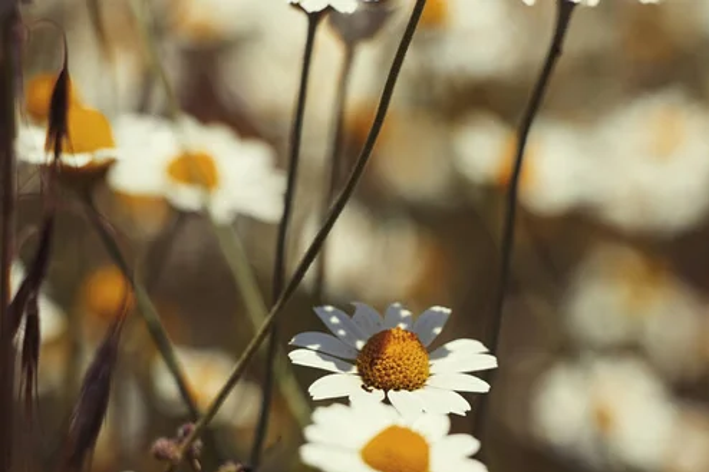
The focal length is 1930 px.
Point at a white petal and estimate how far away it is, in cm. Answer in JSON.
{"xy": [323, 345], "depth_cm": 28.3}
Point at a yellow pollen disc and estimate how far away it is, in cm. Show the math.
Pixel: (393, 360)
Opposite edges: (356, 360), (429, 362)
Size in the image = sqrt((429 - 356)^2 + (362 - 360)^2) = 73 px
True size: about 1.1 cm
Distance = focal length * true size / size in the image = 1930 * 1.1 / 73 = 29.1 cm
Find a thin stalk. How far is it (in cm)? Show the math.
Pixel: (283, 236)
Opposite edges: (257, 464), (313, 12)
Size in the image = sqrt((313 - 257)^2 + (464 - 12)^2) = 455 px
True size: about 7.1 cm
Distance = focal length * true size / size in the image = 1930 * 7.1 / 455 = 30.1 cm
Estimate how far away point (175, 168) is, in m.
0.359
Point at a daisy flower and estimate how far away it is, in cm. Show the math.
Pixel: (393, 359)
Opposite edges: (290, 342), (494, 367)
Size in the image = sqrt((494 - 290)^2 + (367 - 342)^2) = 206 px
True size: about 3.0 cm
Distance = focal length * true size / size in the image = 1930 * 3.0 / 206 = 28.1 cm
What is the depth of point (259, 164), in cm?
38.3
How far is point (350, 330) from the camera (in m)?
0.291
